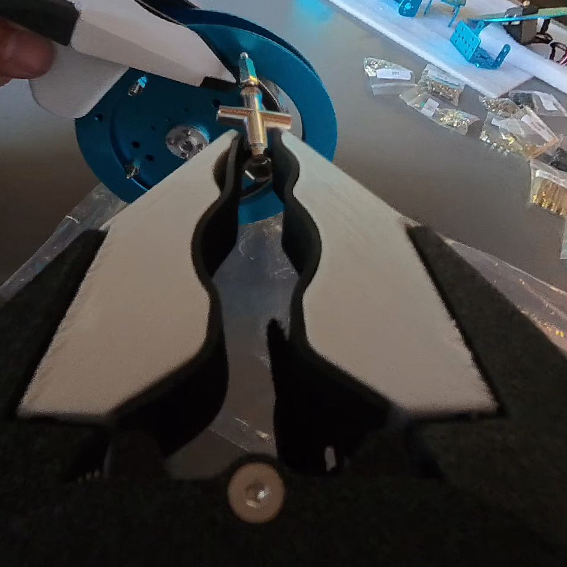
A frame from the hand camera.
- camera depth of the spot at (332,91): 37.8 cm
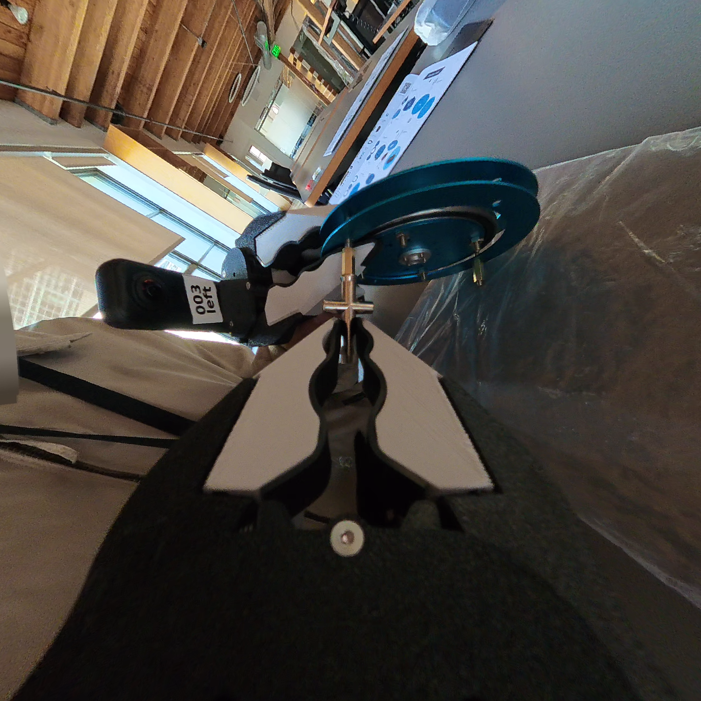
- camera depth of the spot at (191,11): 449.7 cm
